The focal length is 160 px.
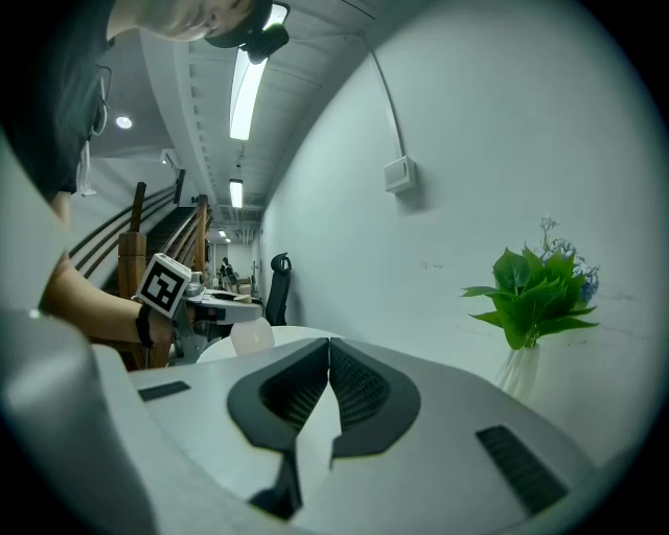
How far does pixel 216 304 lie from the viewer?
199 mm

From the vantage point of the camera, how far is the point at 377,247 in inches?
21.18

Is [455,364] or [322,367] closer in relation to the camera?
[322,367]

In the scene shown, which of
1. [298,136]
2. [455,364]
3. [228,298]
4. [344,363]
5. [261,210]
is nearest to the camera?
[344,363]

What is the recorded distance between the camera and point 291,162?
1.498 metres

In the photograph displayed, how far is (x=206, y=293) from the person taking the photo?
0.233 metres

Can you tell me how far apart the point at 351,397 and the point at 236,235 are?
13.895ft

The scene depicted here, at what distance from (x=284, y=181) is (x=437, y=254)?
186.2 cm

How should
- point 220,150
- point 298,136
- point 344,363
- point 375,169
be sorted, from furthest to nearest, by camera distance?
point 220,150
point 298,136
point 375,169
point 344,363

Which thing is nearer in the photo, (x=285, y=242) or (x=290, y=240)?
(x=290, y=240)

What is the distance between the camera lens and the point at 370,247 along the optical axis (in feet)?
1.864

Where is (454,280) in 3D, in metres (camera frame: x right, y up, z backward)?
(0.285, -0.036, -0.321)

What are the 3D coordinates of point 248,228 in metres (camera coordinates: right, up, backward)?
(-2.068, 0.898, -3.504)

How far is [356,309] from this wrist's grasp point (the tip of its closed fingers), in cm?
56.3

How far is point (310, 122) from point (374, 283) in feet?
4.536

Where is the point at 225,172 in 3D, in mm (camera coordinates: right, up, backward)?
(-1820, 1553, -2124)

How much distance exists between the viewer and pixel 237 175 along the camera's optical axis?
225.0 cm

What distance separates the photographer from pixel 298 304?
4.350 ft

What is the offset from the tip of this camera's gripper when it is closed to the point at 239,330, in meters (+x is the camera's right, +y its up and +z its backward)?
(-0.150, -0.056, -0.124)

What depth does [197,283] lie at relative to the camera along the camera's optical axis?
8.25 inches

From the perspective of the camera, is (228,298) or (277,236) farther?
(277,236)

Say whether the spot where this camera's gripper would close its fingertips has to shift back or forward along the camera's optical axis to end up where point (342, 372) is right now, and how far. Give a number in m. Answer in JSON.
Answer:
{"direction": "back", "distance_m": 0.018}

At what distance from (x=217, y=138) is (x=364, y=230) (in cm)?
221.7

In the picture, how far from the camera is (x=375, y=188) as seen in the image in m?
0.527

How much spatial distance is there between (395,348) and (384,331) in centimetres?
7.0

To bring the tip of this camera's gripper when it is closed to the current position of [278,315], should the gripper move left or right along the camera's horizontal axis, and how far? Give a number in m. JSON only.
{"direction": "left", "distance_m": 0.410}

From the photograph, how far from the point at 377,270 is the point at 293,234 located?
1045 millimetres
